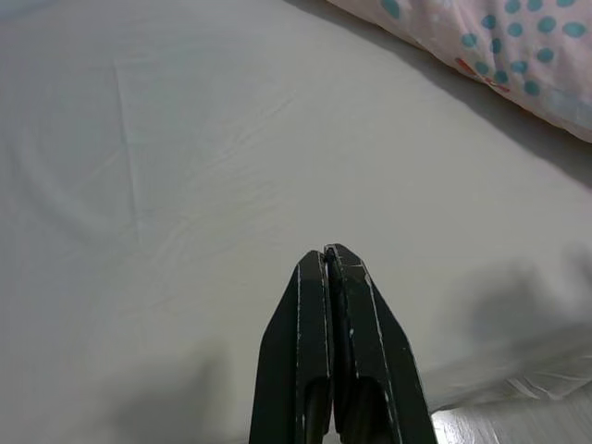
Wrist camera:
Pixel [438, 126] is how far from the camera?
About 0.431 metres.
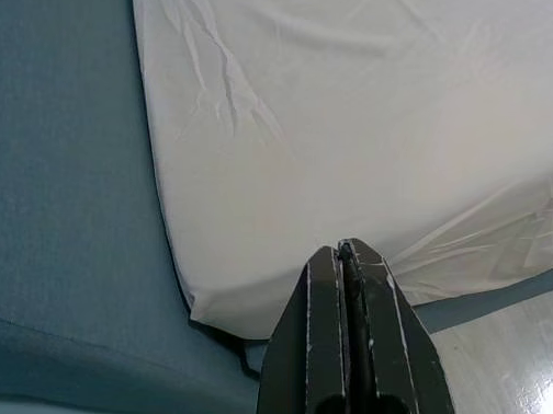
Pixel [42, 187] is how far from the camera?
About 0.379 metres.
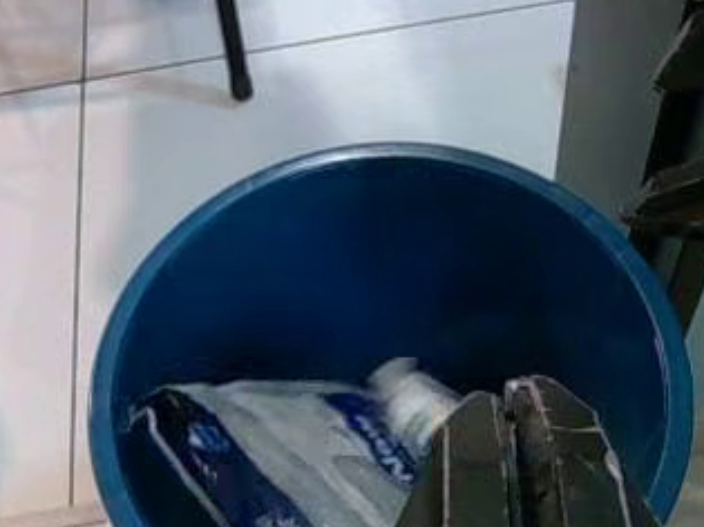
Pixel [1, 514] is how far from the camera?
About 0.762 metres.
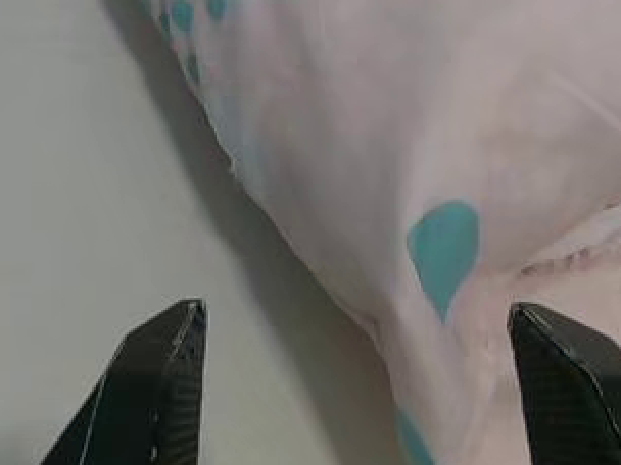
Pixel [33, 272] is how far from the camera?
About 0.354 metres.
